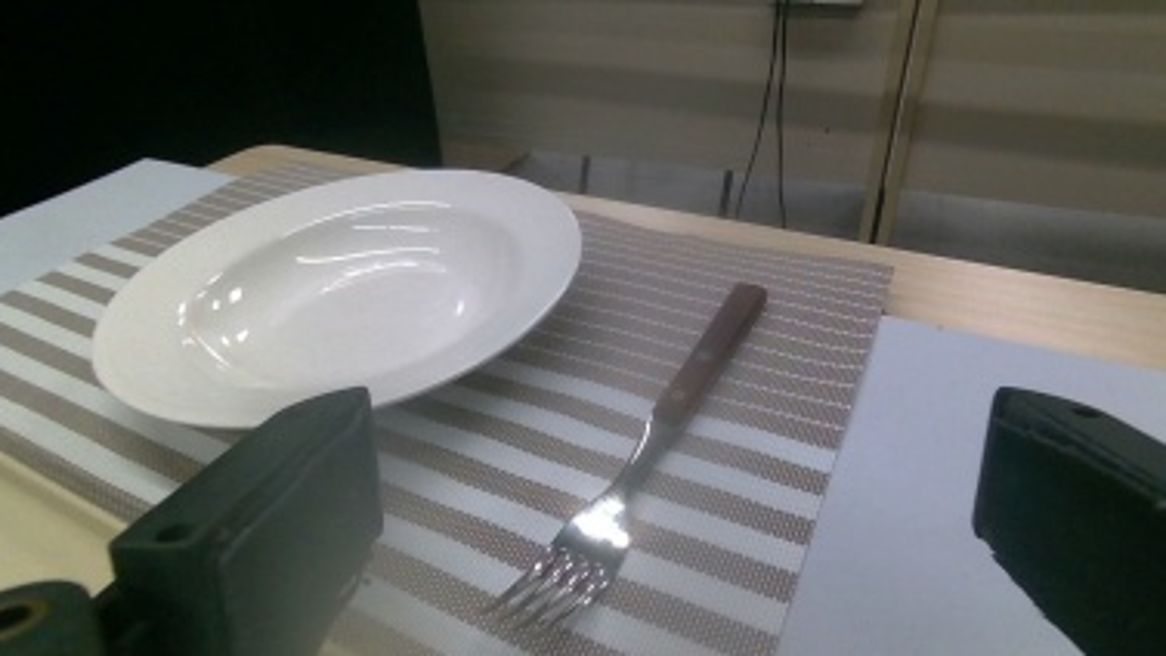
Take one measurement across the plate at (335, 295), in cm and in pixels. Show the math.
Actual size: about 20.2 cm
Opposite edges: (92, 350), (579, 247)
Size in pixels = sqrt((579 - 92)^2 + (350 - 247)^2) = 498 px
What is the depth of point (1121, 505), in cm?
6.8
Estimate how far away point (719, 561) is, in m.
0.212
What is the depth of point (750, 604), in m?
0.200
